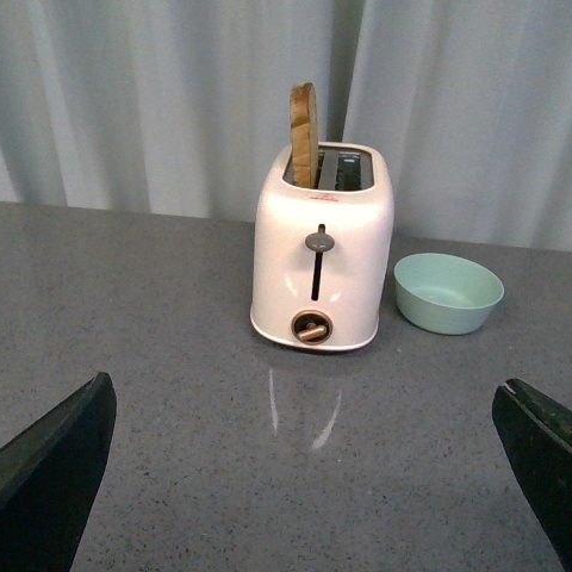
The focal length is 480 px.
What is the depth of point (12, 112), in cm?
74.8
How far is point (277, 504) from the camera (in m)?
0.341
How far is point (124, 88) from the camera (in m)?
0.698
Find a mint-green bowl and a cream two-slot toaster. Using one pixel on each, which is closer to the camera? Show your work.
Mint-green bowl: pixel (447, 292), depth ≈ 58.6 cm
Cream two-slot toaster: pixel (323, 237), depth ≈ 38.7 cm
Compare the depths: 38.7 < 58.6
Closer: cream two-slot toaster
